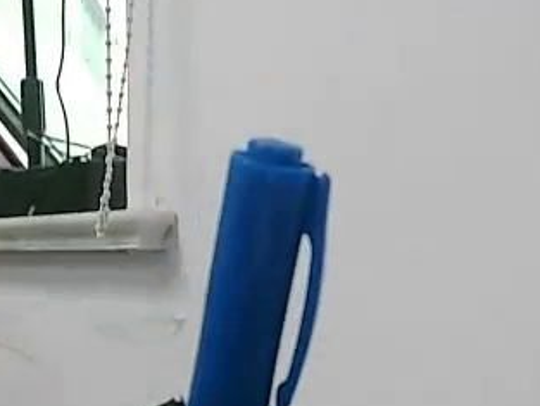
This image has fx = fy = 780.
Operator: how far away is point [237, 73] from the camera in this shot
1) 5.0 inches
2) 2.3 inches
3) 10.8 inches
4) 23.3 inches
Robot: 4)
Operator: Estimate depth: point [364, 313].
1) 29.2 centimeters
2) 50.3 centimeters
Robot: 2)
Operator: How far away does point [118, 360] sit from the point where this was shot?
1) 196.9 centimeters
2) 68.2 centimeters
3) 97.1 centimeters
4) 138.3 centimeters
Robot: 2)
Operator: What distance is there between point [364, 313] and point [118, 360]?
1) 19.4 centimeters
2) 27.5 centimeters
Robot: 2)
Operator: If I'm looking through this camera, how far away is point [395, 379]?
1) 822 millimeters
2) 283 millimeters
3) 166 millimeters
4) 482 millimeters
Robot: 4)
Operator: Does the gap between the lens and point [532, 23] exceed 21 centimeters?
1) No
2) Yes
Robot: 2)
